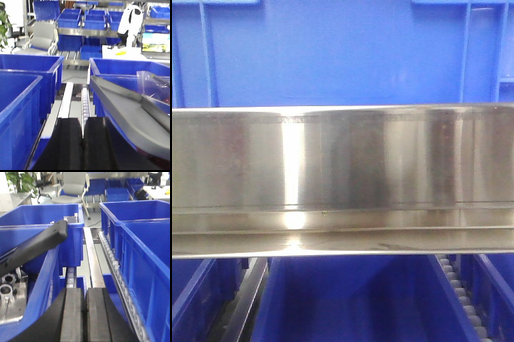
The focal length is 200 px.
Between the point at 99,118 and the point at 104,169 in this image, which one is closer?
the point at 104,169

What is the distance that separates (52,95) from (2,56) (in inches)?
16.33

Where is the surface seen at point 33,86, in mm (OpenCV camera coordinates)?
(-126, 3, 486)

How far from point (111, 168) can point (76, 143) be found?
0.076 feet

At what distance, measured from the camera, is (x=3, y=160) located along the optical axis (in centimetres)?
34.8

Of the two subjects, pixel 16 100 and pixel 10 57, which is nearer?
pixel 16 100

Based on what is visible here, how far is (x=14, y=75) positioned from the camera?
0.590 meters

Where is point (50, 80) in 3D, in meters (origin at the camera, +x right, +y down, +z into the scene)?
(-0.109, -0.014, 0.628)

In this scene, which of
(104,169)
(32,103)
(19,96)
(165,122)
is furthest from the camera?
(32,103)

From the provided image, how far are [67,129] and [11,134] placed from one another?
298 millimetres

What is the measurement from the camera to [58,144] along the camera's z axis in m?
0.096

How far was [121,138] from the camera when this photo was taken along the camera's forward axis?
0.099m

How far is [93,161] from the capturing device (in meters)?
0.082

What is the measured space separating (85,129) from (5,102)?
57.6 cm

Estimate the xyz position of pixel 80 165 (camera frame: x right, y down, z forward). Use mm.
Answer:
(-2, 32, 81)

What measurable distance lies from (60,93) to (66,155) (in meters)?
0.835

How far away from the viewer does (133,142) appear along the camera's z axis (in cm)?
27.3

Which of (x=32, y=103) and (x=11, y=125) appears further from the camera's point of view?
(x=32, y=103)

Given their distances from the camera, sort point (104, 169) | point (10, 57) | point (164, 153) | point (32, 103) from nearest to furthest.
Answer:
point (104, 169)
point (164, 153)
point (32, 103)
point (10, 57)

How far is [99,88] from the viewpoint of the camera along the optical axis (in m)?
0.465

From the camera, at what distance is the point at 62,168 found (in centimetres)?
7.9

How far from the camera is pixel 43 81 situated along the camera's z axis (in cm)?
59.2

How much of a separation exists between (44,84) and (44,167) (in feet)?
1.756
